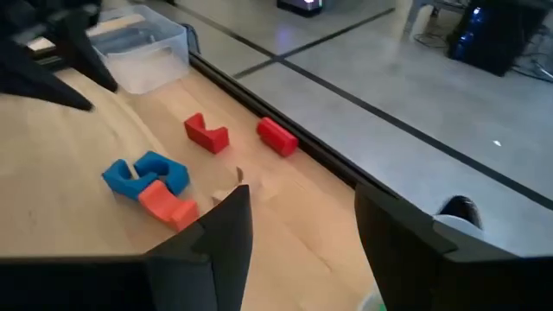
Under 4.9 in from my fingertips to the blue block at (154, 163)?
no
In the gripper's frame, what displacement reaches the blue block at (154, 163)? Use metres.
The gripper should go 0.167 m left, 0.077 m down and 0.230 m forward.
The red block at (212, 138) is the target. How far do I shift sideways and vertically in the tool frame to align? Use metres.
The in-plane displacement from the gripper axis to the red block at (212, 138) amounts to 0.100 m left and 0.056 m down.
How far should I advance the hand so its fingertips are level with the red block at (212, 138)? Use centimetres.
It's 26.7 cm.
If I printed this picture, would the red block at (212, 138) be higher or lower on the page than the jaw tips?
In the picture, the red block at (212, 138) appears higher than the jaw tips.
